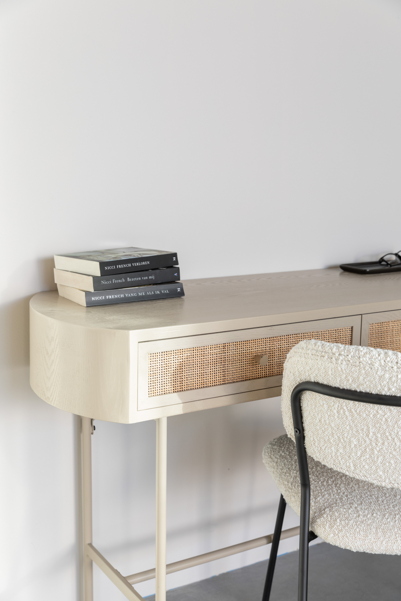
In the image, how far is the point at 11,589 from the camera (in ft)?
4.38

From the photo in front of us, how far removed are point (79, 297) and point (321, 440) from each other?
0.55 metres

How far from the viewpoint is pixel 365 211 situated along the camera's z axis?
1.81 metres

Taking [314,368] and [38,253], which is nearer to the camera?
[314,368]

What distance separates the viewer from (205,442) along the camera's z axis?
1.58 metres

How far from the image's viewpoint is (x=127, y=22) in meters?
1.31

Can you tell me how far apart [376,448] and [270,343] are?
31cm

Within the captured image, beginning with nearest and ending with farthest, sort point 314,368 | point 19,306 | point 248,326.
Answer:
point 314,368
point 248,326
point 19,306

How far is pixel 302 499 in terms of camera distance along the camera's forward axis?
3.31 feet

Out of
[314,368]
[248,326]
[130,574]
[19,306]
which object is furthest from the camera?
[130,574]

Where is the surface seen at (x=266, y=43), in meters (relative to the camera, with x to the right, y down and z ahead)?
(0.18, -0.71, 1.53)

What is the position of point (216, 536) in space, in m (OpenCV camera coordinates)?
(0.05, 0.70, 1.64)

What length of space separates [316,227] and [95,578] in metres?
1.17

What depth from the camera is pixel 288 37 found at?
1.56m

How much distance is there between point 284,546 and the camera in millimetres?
1755

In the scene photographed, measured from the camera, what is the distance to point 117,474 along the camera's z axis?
145 centimetres

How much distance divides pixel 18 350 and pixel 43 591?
61 cm

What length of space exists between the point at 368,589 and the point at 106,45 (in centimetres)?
159

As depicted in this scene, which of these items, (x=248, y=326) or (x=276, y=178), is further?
(x=276, y=178)

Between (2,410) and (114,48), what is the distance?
0.88 metres

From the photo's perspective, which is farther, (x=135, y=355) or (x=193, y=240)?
(x=193, y=240)

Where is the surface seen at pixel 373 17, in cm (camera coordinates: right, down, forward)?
(54, -88, 172)

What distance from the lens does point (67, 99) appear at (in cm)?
127
